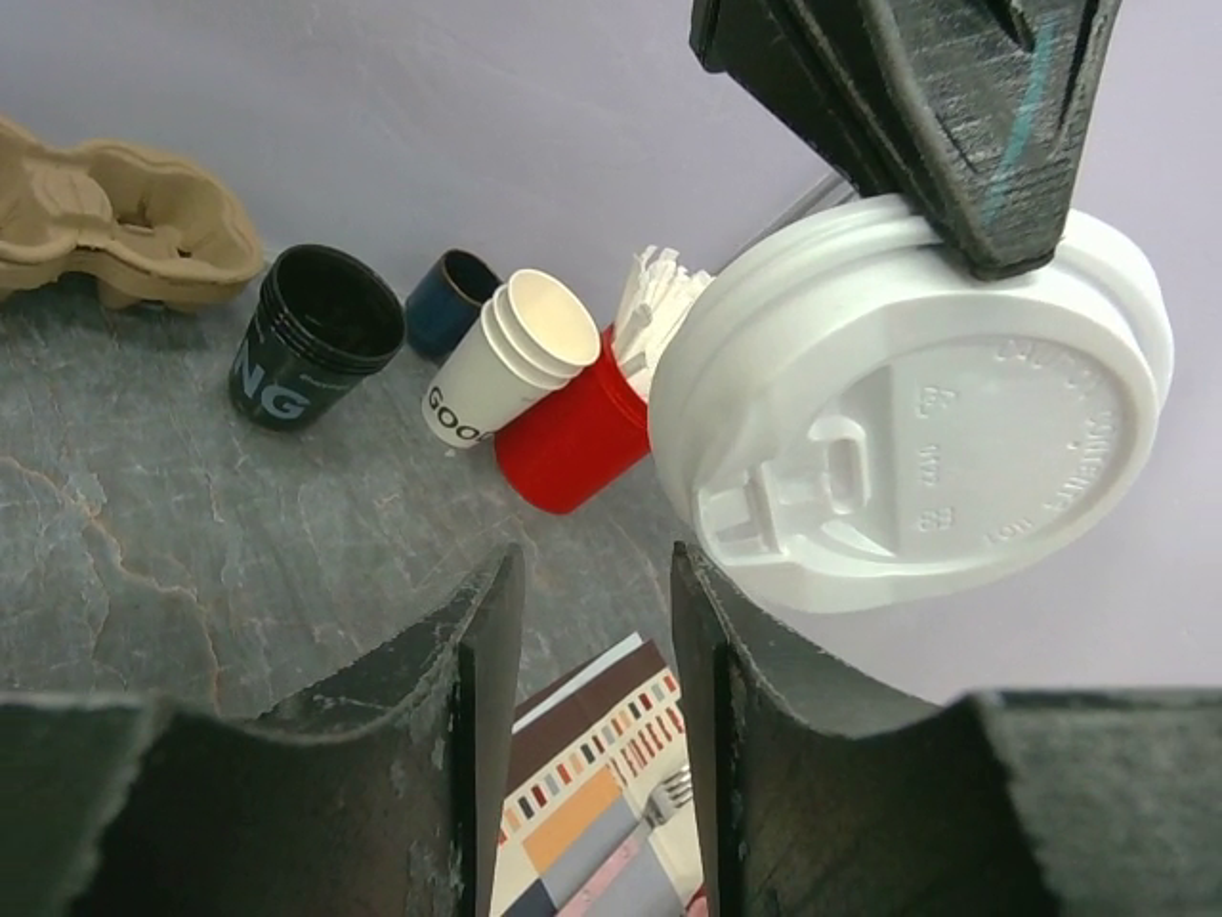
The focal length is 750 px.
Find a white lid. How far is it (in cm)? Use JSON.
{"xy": [884, 428], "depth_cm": 12.3}
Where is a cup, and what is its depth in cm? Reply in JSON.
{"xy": [447, 297], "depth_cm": 61.3}
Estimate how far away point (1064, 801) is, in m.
0.031
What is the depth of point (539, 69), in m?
0.590
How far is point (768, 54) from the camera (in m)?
0.137
